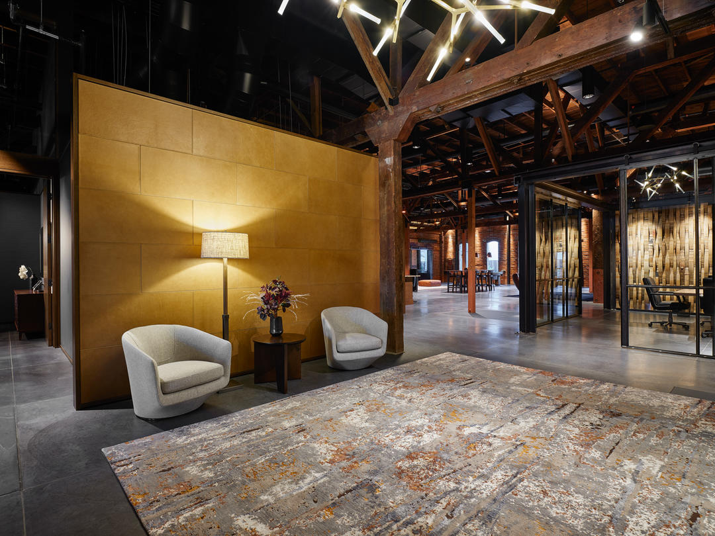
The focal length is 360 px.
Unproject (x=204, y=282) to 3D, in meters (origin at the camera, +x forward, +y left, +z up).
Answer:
(4.13, 1.77, -0.16)

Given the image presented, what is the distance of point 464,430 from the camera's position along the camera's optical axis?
2816 mm

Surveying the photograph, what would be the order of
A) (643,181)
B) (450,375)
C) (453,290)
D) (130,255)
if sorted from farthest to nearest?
(453,290), (643,181), (450,375), (130,255)

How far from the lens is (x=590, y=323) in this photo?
816cm

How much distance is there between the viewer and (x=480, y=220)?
22.2m

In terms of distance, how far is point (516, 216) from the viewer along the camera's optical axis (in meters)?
19.6

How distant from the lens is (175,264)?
12.8 feet

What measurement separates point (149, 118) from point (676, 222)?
11683 mm

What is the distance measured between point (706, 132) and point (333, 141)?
5.66 meters

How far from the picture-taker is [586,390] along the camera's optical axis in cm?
374

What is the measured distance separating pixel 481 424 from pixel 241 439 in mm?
1908

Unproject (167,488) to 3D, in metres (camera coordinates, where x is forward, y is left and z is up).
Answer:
(2.11, 1.12, -1.30)

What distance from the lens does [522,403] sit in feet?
11.1

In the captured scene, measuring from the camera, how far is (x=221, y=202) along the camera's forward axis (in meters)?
4.27

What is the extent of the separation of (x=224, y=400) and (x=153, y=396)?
0.76 m

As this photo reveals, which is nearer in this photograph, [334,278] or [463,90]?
[463,90]

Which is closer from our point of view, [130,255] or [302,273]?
[130,255]

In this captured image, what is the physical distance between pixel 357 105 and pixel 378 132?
3399mm

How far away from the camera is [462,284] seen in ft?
57.0

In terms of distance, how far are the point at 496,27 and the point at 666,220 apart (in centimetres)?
812

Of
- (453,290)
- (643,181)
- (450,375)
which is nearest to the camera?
(450,375)

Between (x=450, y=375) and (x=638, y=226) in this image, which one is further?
(x=638, y=226)

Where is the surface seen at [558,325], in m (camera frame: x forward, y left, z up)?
(8.09, -4.55, -1.30)
